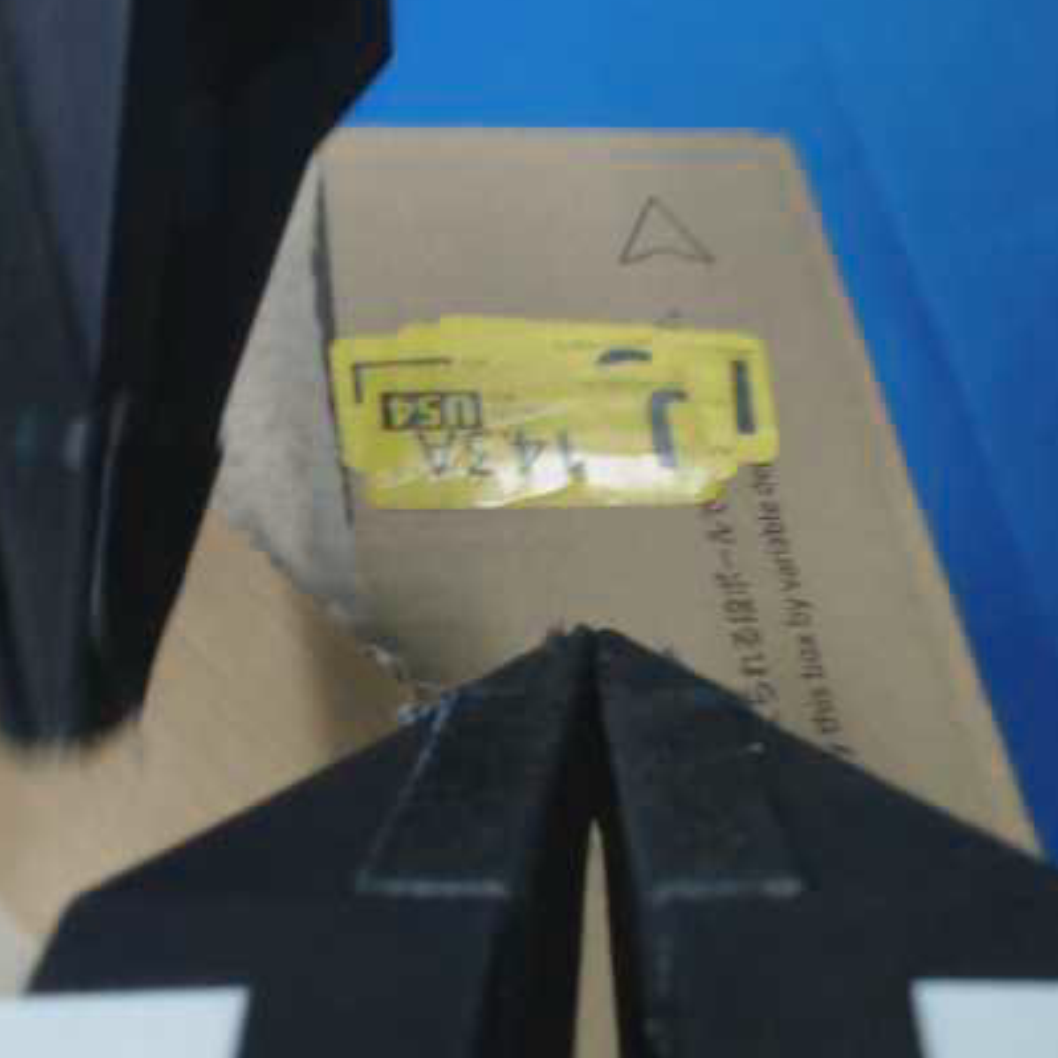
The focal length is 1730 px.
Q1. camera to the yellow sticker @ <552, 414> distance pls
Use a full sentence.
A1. From the look of it, the yellow sticker @ <552, 414> is 240 millimeters from the camera.

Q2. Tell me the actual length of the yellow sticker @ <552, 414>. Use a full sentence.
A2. The estimated length of the yellow sticker @ <552, 414> is 61 millimeters.

